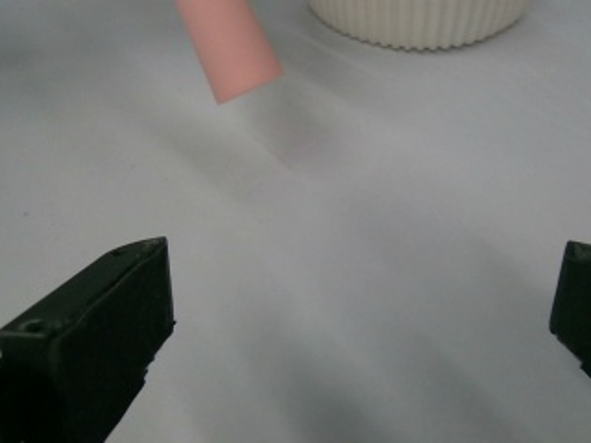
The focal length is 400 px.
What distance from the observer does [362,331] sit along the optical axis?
0.135 m

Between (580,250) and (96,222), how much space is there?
18.3cm

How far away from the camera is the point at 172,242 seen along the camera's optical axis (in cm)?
17.2

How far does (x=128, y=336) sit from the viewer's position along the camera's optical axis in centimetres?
7.3

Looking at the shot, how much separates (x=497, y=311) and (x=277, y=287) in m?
0.077

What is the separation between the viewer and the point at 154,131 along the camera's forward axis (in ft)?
0.723

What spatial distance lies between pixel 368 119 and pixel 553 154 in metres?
0.085

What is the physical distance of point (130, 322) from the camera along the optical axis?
0.242ft

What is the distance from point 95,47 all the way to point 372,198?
24.4cm

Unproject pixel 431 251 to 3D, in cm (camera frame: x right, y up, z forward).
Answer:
(5.1, -1.1, 14.9)

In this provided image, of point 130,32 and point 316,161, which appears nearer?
point 316,161

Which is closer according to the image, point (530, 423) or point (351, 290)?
point (530, 423)

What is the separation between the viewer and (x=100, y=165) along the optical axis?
0.693 ft

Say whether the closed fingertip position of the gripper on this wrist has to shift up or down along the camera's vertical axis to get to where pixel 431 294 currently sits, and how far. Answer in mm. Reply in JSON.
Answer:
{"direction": "down", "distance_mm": 19}

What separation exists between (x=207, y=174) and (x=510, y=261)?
0.445 ft

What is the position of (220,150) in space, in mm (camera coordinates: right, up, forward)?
(-37, 35, 203)

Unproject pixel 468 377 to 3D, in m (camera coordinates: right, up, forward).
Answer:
(0.053, -0.048, 0.120)

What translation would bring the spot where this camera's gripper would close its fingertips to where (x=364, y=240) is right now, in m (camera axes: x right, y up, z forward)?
(0.011, -0.001, 0.045)

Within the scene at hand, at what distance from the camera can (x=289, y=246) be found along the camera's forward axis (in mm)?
161

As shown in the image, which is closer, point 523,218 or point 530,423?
point 530,423

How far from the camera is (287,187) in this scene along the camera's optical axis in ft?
0.591

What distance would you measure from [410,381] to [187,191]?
126mm

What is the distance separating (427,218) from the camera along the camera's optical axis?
0.158 m

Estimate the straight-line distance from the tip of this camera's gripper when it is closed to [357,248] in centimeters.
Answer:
4.4

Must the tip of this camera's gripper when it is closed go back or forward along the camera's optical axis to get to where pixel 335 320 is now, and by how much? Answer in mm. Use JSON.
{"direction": "forward", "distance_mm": 27}

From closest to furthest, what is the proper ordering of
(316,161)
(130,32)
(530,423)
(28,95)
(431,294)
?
(530,423) → (431,294) → (316,161) → (28,95) → (130,32)

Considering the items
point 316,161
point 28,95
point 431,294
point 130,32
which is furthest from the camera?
point 130,32
